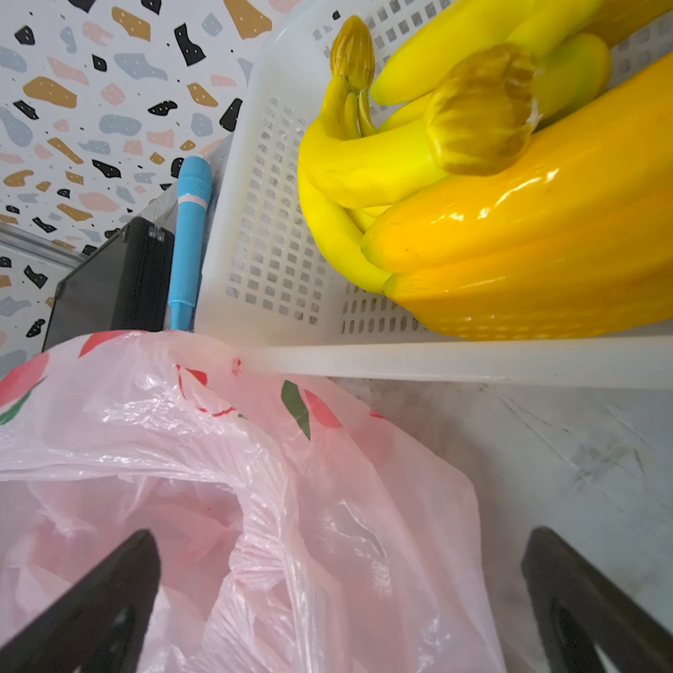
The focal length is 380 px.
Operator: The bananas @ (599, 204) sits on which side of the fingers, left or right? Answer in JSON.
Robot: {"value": "right"}
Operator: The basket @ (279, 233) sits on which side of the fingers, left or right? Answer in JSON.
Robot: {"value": "left"}
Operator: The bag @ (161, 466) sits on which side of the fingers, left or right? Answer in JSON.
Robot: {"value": "left"}
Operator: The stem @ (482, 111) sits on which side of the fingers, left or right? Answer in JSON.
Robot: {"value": "right"}
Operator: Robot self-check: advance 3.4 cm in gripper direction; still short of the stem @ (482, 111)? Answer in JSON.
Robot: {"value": true}
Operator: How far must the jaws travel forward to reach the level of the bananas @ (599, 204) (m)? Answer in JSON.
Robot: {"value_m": 0.084}
